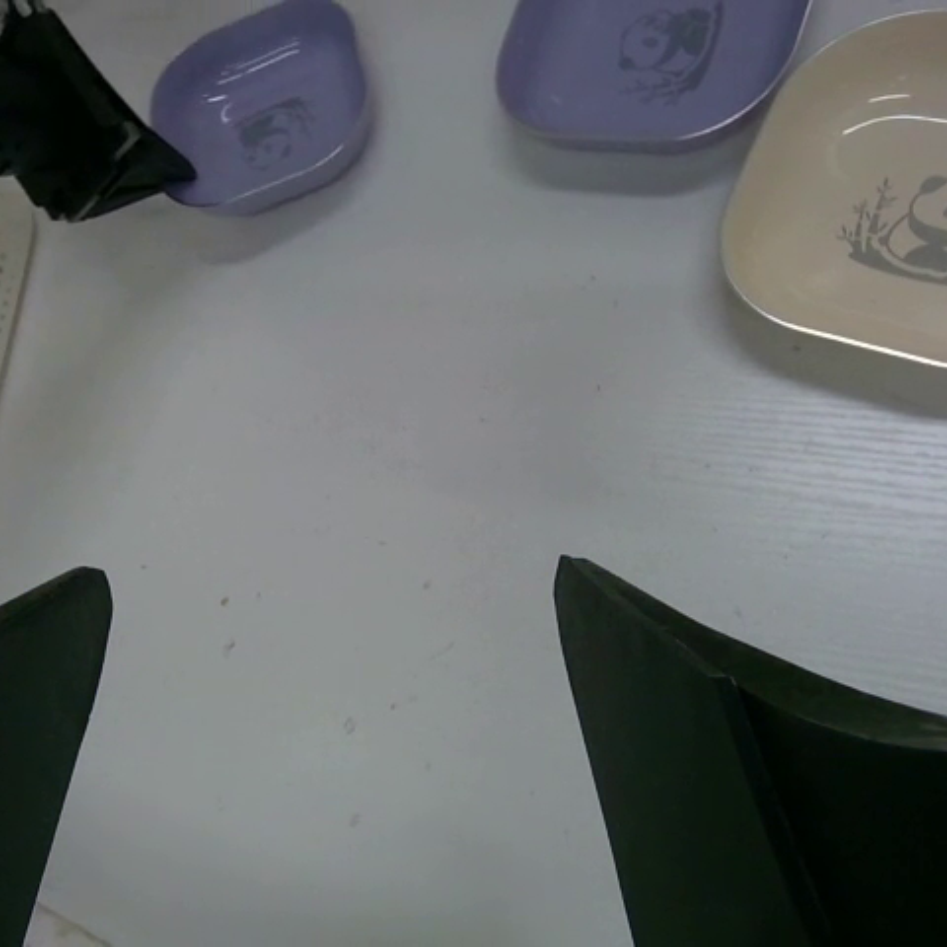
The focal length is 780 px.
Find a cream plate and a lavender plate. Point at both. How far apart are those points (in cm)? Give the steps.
Cream plate: pixel (857, 208), depth ≈ 33.8 cm
Lavender plate: pixel (598, 73), depth ≈ 41.1 cm
Gap in the image plane ≈ 13.3 cm
Depth gap = 41.1 − 33.8 = 7.3 cm
Total distance = √(gap in the image plane² + depth gap²) = √(13.3² + 7.3²) = 15.2 cm
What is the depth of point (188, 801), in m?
0.438
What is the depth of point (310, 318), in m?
0.472
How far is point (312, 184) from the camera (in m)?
0.483
